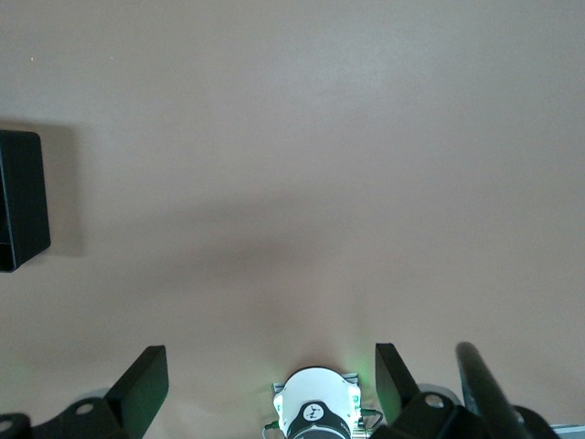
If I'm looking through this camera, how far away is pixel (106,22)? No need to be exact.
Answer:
About 0.59 m.
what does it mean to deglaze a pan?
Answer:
loosening browned bits with liquid
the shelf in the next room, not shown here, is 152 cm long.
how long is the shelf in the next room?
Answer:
152 cm
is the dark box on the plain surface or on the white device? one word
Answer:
surface
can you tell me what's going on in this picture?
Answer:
a mostly bare, pale grey surface with a dark box at the left edge, and black gripper parts and a rounded white device along the bottom.
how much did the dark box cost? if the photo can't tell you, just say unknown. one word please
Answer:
unknown
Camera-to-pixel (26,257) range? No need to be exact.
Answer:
About 0.62 m.
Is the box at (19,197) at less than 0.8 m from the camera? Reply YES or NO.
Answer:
YES.
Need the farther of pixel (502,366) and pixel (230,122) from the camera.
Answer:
Pixel (502,366).
